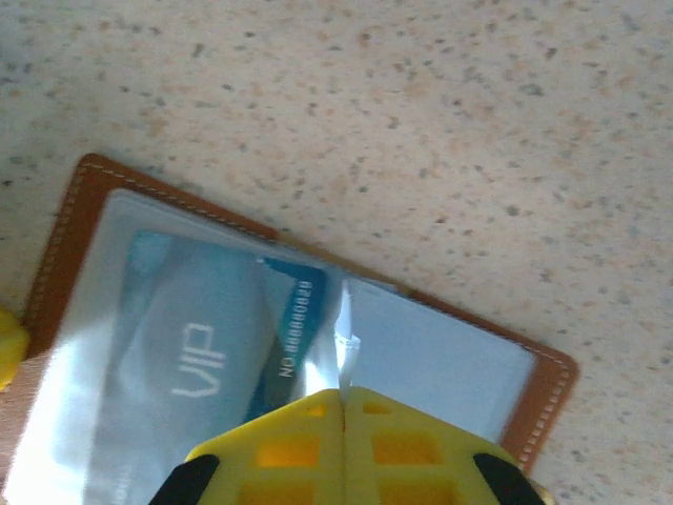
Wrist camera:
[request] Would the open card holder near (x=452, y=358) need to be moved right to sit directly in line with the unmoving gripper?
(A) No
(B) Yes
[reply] (A) No
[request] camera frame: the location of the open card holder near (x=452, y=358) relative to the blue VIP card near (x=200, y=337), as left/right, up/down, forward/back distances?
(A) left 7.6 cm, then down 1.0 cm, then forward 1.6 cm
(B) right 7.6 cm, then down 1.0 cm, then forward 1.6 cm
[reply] (B) right 7.6 cm, then down 1.0 cm, then forward 1.6 cm
